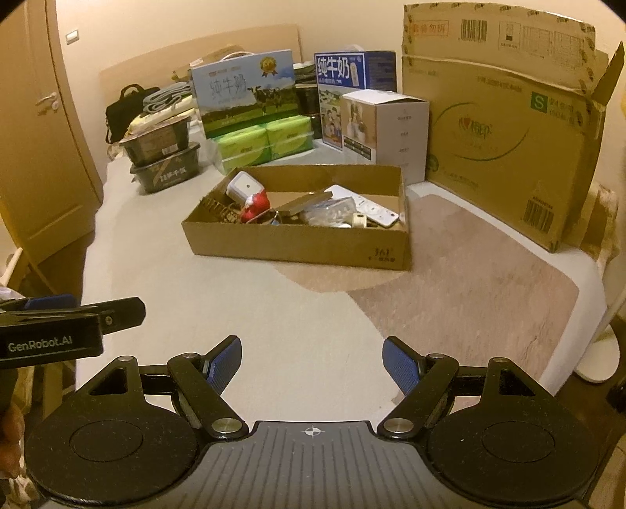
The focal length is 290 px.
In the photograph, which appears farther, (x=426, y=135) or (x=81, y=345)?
(x=426, y=135)

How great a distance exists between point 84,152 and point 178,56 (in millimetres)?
819

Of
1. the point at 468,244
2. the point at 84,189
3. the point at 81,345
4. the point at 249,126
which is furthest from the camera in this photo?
the point at 84,189

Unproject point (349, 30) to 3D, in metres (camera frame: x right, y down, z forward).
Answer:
(0.197, -1.307, 1.182)

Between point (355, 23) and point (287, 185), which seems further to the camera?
point (355, 23)

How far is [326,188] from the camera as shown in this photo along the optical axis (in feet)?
1.821

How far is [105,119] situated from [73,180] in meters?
0.462

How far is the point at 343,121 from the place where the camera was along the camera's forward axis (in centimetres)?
55.2

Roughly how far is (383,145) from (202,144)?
551 mm

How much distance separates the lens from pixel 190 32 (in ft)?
3.945

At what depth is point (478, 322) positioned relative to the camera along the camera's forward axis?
0.311 m

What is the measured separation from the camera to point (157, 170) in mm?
656

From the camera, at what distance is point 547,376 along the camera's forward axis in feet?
0.786

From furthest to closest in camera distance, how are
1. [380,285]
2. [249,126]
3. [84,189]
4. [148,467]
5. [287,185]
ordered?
[84,189], [249,126], [287,185], [380,285], [148,467]

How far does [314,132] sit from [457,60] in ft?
1.707

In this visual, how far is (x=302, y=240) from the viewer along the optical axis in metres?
0.388

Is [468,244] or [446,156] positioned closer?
[468,244]

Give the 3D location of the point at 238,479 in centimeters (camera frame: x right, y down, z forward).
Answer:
(-1.3, 3.7, 4.1)

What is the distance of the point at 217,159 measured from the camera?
0.696 metres

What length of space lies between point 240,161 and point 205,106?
6.91 inches

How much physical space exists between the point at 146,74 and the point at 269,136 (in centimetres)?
127.1

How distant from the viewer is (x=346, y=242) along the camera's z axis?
37.7 centimetres

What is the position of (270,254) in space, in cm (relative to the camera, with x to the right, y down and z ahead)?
(-6.0, -2.5, 42.0)
